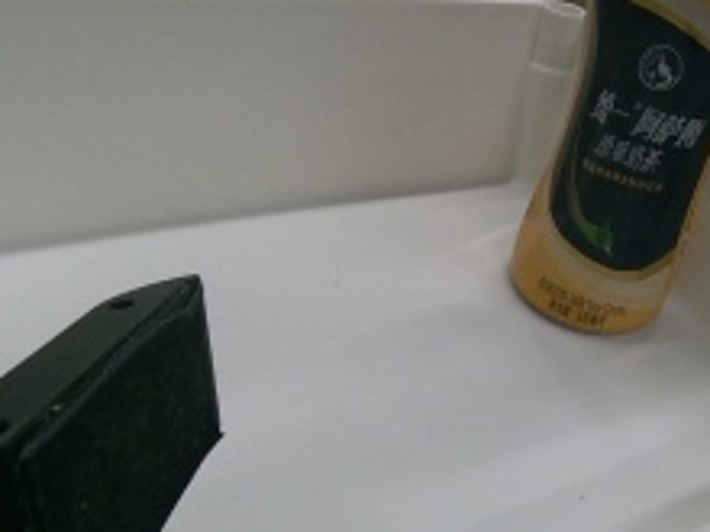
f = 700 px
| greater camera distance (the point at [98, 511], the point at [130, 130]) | The point at [130, 130]. |
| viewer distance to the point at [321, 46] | 10 inches. |
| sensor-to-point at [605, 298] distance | 9 inches. |
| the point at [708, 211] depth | 10 inches. |
